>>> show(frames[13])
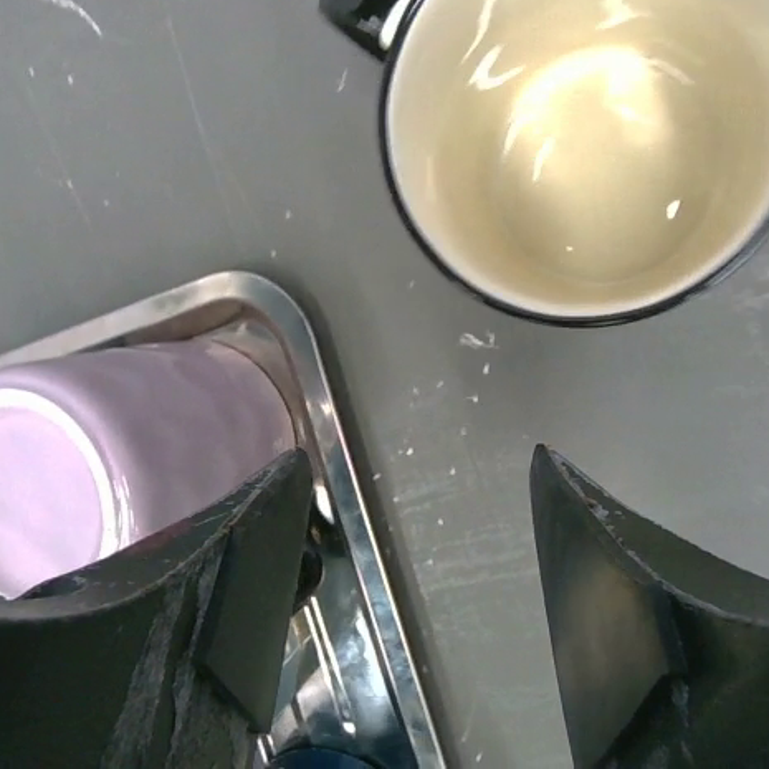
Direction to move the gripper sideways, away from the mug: right.
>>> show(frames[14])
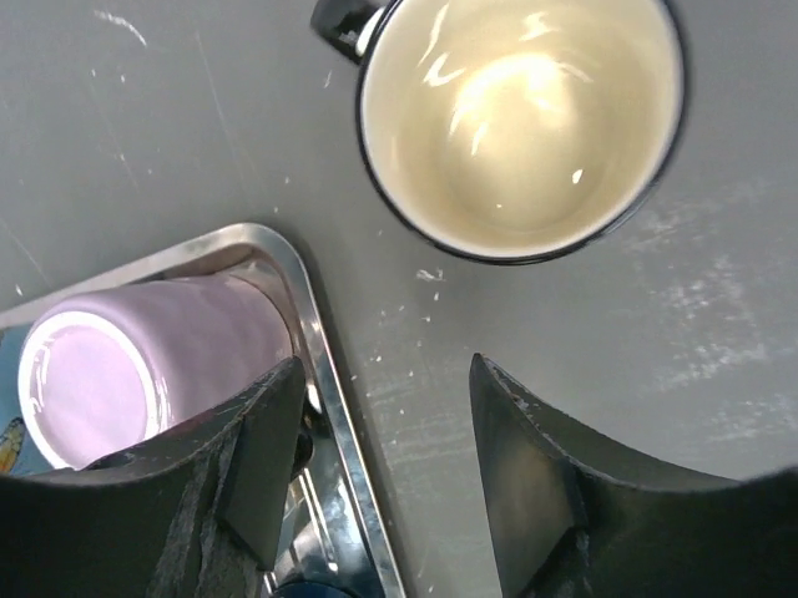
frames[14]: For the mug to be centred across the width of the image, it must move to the right.
